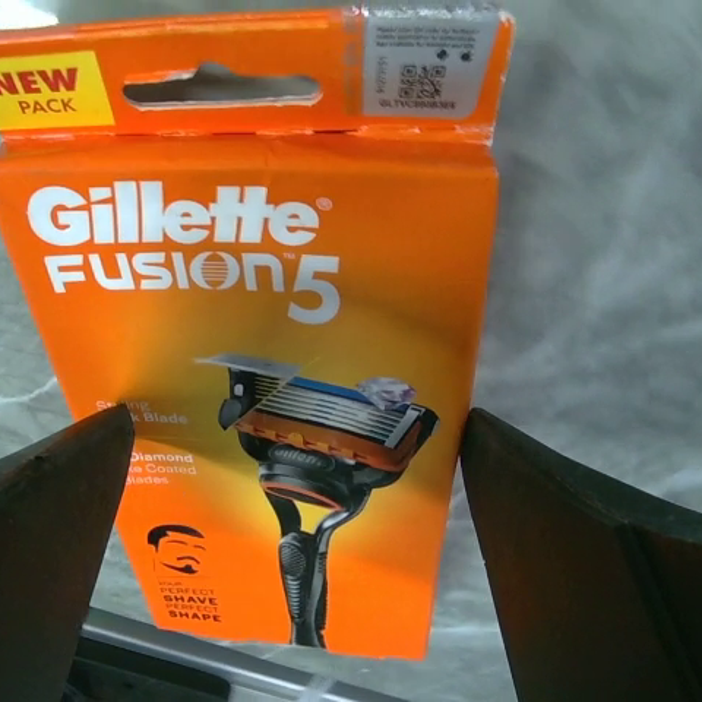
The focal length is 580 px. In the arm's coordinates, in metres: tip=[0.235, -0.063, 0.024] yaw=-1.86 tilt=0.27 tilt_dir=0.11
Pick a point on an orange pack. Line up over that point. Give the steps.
Orange pack: at (243, 204)
Spot straight below the gripper: (290, 419)
Error right in the picture: about -0.006 m
Error up in the picture: about 0.061 m
Picture right, in the arm's axes = (cos(yaw), sin(yaw)) = (cos(-1.86), sin(-1.86)) = (-0.285, -0.958)
Picture up, in the arm's axes = (-sin(yaw), cos(yaw)) = (0.958, -0.285)
Move = error right * picture right + error up * picture up = -0.006 * (-0.285, -0.958) + 0.061 * (0.958, -0.285) = (0.060, -0.012) m
Goal = tip + move = (0.235, -0.063) + (0.060, -0.012) = (0.295, -0.075) m
Length of the move = sqrt(0.060^2 + (-0.012)^2) = 0.061 m
Lined up already (within 0.02 m)? 0.061 >= 0.02, so no
